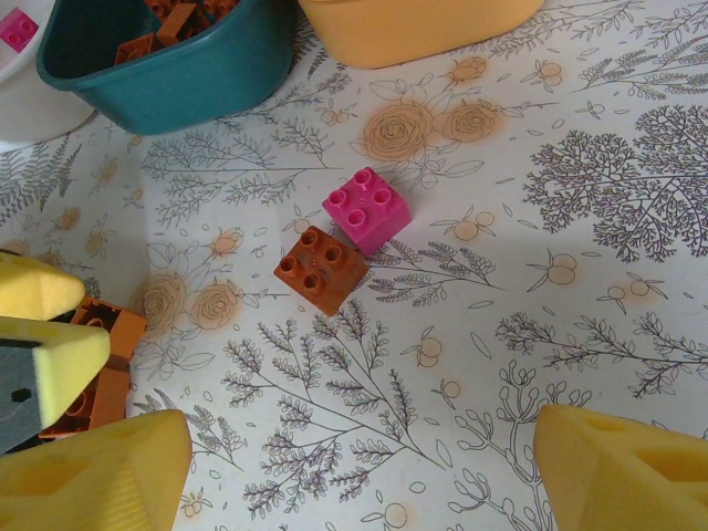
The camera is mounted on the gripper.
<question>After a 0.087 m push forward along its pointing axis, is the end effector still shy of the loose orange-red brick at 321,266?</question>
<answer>Yes.</answer>
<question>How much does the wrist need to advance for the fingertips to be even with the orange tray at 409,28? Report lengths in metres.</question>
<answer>Around 0.203 m forward.</answer>
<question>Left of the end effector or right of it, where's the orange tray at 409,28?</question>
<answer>Going by the photo, right.</answer>
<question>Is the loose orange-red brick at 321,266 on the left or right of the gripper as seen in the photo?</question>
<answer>Should be left.</answer>
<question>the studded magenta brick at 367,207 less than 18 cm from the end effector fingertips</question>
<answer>Yes.</answer>
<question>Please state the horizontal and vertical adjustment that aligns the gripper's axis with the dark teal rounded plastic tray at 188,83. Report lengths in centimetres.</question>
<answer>Go 10.1 cm left and 6.2 cm up.</answer>
